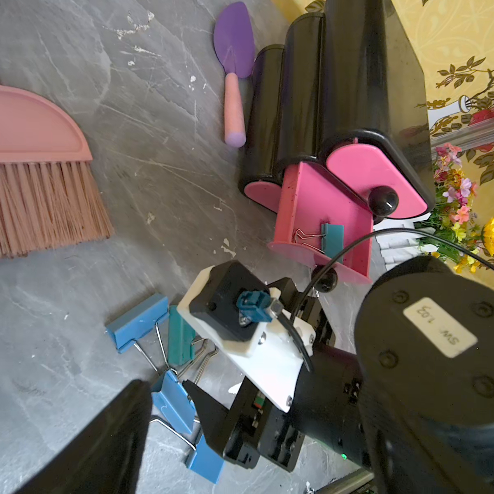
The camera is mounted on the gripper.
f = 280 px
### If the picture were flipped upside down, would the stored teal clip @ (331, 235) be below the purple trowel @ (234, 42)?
no

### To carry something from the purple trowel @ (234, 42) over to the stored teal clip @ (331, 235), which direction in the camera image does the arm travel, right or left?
right

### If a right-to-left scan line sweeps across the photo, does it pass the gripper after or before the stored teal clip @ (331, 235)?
after

